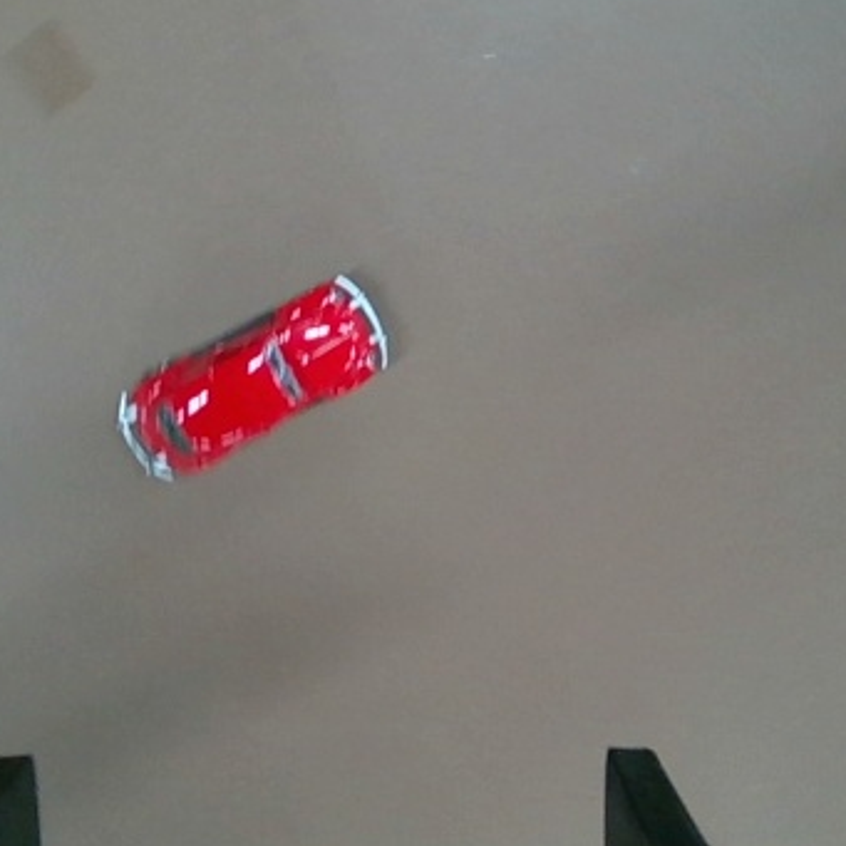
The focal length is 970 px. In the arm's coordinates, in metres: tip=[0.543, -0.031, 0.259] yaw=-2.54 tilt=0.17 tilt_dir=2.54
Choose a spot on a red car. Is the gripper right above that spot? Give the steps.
Red car: pixel (306, 353)
Spot straight below the gripper: (326, 404)
Error right in the image ≈ -0.007 m
Error up in the image ≈ 0.027 m
Image right, in the arm's axes = (cos(yaw), sin(yaw)) = (cos(-2.54), sin(-2.54)) = (-0.824, -0.566)
Image up, in the arm's axes = (-sin(yaw), cos(yaw)) = (0.566, -0.824)
Move = error right × image right + error up × image up = -0.007 × (-0.824, -0.566) + 0.027 × (0.566, -0.824) = (0.021, -0.018) m
Target = tip + move = (0.543, -0.031) + (0.021, -0.018) = (0.564, -0.049) m
Distance to move = √(0.021² + (-0.018)²) = 0.028 m
Lined up (within 0.02 m)? 0.028 ≥ 0.02, so no
